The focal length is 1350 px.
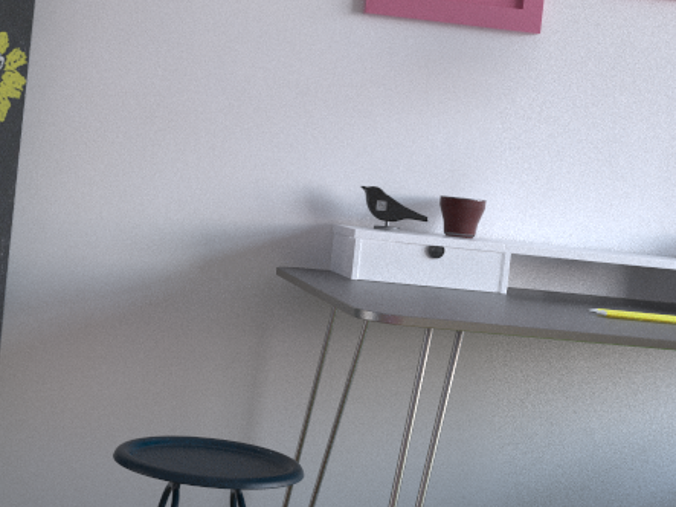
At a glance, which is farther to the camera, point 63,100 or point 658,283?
point 658,283

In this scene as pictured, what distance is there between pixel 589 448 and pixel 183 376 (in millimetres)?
879

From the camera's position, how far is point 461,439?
9.43 feet

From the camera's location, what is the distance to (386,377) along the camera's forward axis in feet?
9.28

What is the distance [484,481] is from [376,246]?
62 centimetres

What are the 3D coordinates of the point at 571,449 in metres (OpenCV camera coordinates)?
(0.49, 0.41, 2.93)

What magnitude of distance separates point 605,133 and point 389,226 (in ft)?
1.71

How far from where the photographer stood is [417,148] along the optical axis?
2805mm

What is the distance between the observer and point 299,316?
2.78 metres

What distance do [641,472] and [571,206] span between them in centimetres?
59

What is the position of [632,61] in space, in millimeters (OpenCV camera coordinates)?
(615, -403, 2890)

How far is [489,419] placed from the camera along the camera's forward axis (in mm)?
2883

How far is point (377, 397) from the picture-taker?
283cm

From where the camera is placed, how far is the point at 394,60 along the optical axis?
9.13 ft

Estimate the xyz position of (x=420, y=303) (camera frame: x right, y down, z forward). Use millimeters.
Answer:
(133, 80, 2229)

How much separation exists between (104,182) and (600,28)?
108 cm

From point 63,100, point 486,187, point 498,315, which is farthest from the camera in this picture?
point 486,187

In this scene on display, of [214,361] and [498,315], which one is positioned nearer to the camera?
[498,315]

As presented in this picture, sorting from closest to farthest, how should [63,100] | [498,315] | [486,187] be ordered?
1. [498,315]
2. [63,100]
3. [486,187]

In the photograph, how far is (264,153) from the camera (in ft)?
8.98

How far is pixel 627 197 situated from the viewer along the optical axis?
2.91 m

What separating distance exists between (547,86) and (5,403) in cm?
129
